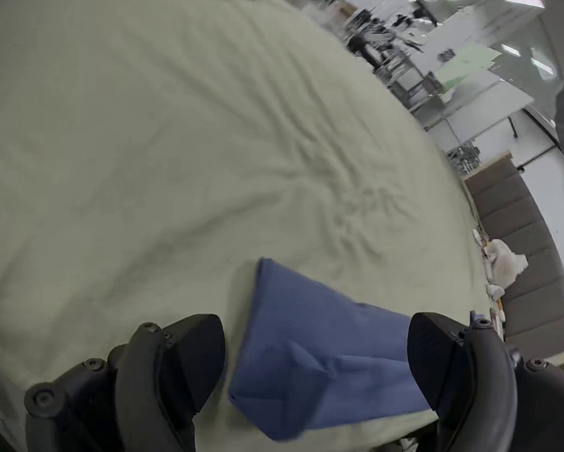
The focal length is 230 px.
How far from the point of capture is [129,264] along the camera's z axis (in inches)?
4.44

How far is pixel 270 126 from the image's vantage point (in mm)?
229

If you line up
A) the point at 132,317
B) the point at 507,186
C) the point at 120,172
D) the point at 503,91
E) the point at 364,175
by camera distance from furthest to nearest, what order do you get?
the point at 503,91, the point at 507,186, the point at 364,175, the point at 120,172, the point at 132,317

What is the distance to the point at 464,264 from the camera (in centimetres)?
46.1

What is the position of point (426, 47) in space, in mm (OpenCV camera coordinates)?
(3203, -4180, 3501)

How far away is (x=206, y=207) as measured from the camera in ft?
0.507

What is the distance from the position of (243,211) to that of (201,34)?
0.270 metres

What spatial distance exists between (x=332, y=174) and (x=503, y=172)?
1.359 m

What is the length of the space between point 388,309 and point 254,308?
0.502 ft

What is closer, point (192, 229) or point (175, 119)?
point (192, 229)

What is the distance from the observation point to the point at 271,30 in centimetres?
36.9

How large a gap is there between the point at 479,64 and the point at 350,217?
4.359m

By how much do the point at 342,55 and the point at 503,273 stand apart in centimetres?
101.6

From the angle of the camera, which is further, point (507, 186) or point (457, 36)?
point (457, 36)

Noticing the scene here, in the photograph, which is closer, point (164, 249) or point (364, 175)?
point (164, 249)

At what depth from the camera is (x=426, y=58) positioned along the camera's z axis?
366.8 cm

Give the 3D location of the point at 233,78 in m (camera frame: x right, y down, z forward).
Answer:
(-0.062, -0.168, 0.229)

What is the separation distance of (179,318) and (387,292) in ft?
0.671

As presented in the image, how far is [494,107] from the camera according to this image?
1.808 metres

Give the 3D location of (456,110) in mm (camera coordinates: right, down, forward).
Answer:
(2606, -1749, 2505)

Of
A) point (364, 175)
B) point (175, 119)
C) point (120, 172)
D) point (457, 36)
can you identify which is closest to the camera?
point (120, 172)

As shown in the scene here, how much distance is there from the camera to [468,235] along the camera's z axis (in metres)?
0.618

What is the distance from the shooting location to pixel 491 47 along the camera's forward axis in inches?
111.70
